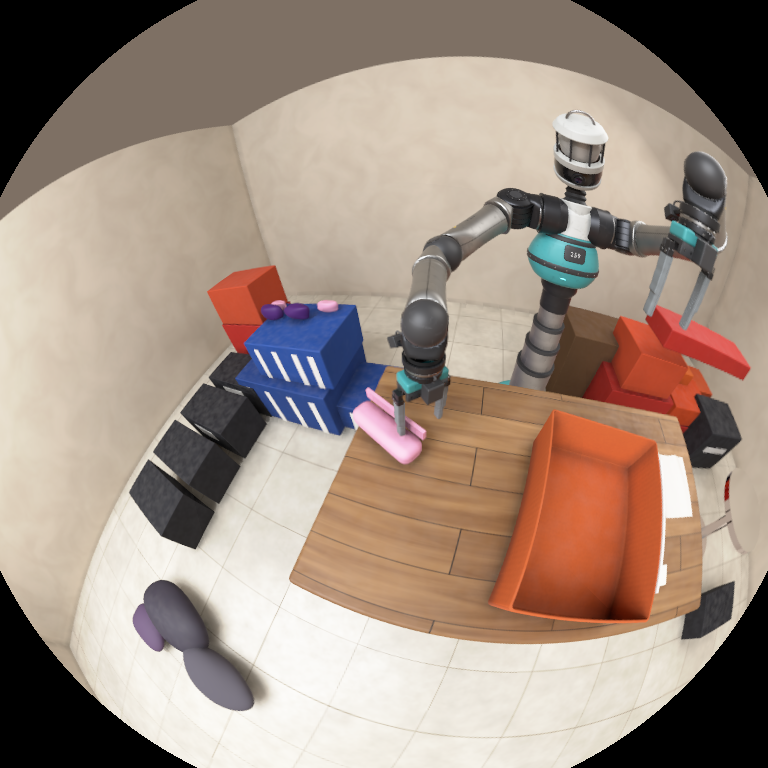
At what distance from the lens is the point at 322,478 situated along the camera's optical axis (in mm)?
1356

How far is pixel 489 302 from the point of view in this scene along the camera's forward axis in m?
2.314

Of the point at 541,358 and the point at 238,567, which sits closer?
the point at 541,358

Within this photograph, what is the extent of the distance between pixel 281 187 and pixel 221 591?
11.064ft

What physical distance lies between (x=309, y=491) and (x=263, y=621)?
2.636ft

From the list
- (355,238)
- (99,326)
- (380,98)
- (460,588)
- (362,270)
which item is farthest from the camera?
(362,270)

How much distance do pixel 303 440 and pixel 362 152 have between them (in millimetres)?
2376

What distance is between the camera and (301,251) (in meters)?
2.543

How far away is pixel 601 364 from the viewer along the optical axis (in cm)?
114.4

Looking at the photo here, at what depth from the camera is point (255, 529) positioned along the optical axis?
3.786ft

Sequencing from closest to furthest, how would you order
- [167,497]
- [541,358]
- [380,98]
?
[541,358], [167,497], [380,98]

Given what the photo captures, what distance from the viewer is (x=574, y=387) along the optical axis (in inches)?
53.15

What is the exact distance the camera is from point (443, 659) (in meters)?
0.631

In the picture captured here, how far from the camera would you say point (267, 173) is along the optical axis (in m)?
1.867

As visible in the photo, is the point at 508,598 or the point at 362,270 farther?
the point at 362,270

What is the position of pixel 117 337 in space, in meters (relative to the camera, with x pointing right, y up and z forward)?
(-2.122, 0.370, 1.231)

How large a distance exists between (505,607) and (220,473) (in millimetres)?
1578

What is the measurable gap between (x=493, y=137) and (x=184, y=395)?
352.3 centimetres

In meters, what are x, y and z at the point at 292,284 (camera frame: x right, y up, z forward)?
(-1.154, 1.255, 2.940)

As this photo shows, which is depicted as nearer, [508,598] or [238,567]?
[508,598]

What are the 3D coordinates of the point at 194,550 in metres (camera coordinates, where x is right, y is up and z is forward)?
(-1.159, -1.019, 1.034)

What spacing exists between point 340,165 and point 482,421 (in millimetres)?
2441

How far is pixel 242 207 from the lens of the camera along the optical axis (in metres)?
2.084
